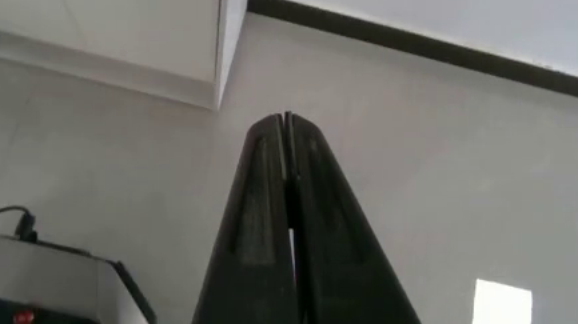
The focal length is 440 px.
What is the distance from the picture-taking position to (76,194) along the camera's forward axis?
967mm

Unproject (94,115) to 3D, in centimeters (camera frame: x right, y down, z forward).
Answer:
(-46.6, -11.1, 100.7)

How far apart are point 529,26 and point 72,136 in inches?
41.42

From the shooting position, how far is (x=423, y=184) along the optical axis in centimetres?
107.4

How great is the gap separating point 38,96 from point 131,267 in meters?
0.46

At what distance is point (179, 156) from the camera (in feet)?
3.35

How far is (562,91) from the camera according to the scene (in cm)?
118.6

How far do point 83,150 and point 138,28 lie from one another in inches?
15.98

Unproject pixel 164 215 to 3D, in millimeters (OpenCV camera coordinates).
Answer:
(-287, 122, 989)

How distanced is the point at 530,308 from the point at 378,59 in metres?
0.68

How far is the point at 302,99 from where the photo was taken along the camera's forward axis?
1.08 metres

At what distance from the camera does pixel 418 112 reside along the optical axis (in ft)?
3.64

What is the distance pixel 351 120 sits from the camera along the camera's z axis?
1084 millimetres

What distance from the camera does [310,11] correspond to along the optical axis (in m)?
1.07

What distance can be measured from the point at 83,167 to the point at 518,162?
1.04 metres

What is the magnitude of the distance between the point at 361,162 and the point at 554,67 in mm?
524

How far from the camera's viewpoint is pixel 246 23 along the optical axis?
1098 millimetres

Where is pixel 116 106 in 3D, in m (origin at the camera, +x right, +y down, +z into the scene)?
(-0.415, -0.134, 1.018)
